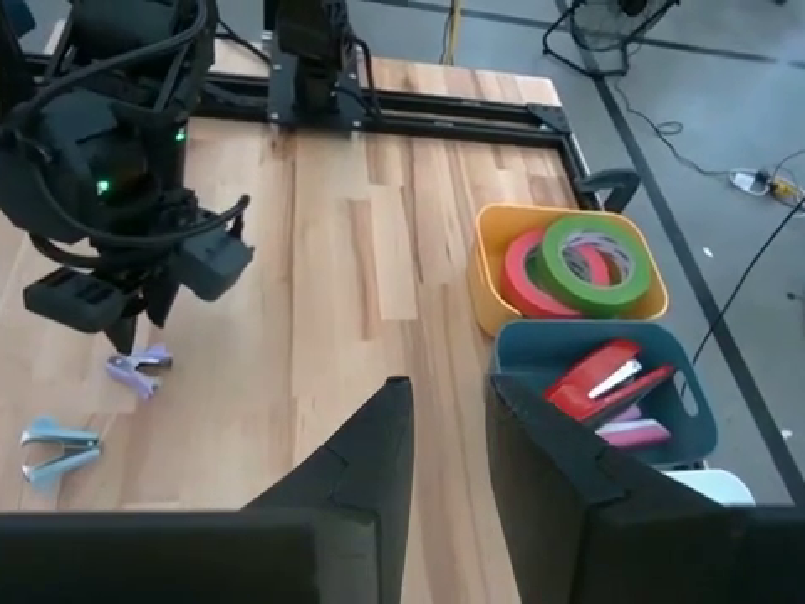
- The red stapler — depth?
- 0.510 m
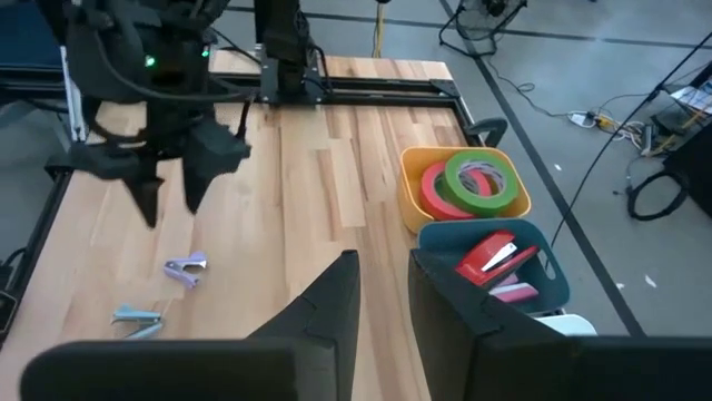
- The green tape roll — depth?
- 0.557 m
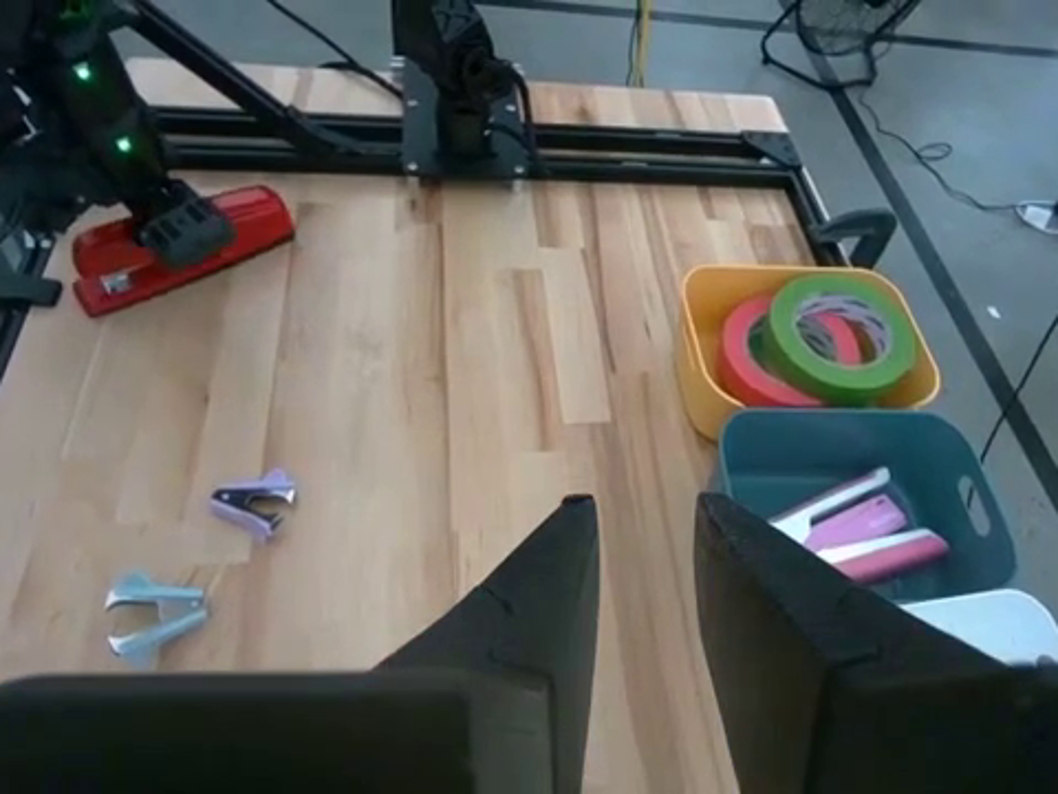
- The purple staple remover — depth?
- 0.501 m
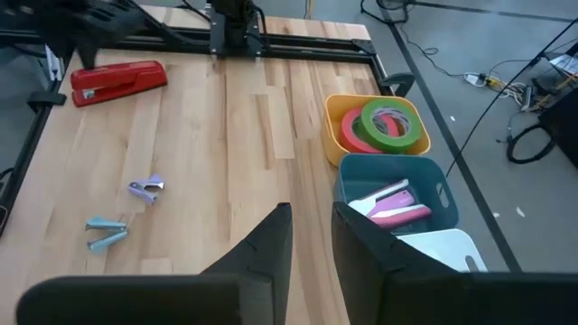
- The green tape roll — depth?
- 0.550 m
